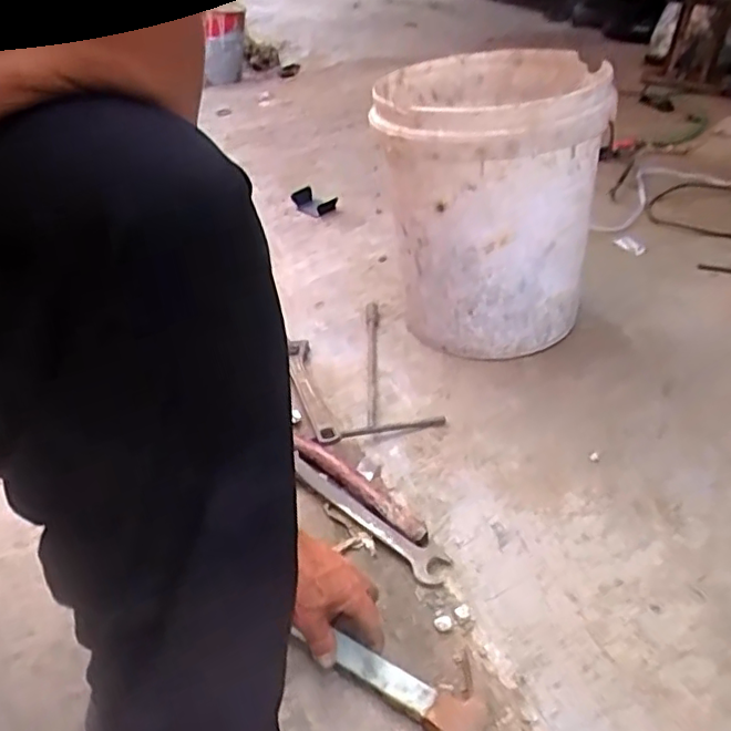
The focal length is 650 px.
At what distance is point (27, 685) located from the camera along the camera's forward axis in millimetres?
577

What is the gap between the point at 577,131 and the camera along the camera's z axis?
77.8 centimetres

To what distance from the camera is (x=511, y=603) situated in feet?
2.184

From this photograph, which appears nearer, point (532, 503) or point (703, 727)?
point (703, 727)

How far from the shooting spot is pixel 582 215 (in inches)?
35.03

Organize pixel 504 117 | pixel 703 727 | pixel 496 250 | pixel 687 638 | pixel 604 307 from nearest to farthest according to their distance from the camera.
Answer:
pixel 703 727
pixel 687 638
pixel 504 117
pixel 496 250
pixel 604 307

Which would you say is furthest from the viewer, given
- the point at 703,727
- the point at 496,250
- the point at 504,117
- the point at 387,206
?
the point at 387,206

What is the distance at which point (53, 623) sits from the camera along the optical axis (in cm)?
61.9

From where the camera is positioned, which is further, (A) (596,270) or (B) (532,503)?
(A) (596,270)

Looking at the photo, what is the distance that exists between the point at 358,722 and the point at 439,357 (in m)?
0.540

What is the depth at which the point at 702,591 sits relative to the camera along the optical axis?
2.109 ft

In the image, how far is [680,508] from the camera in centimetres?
73.0

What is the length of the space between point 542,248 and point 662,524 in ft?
1.235

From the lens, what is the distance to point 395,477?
830mm

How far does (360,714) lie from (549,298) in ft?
1.921

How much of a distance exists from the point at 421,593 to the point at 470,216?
46.4cm

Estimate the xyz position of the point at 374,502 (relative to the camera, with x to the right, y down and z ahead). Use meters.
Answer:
(0.011, 0.164, 0.775)

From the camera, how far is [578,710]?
574 millimetres

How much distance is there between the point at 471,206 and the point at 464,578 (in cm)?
45.3

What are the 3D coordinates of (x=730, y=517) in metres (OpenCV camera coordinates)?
(0.389, 0.163, 0.690)

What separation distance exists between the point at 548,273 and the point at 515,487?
11.89 inches

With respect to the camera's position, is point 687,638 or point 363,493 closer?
point 687,638

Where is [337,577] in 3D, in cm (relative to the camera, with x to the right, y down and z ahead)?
(-2.6, 19.4, 59.1)
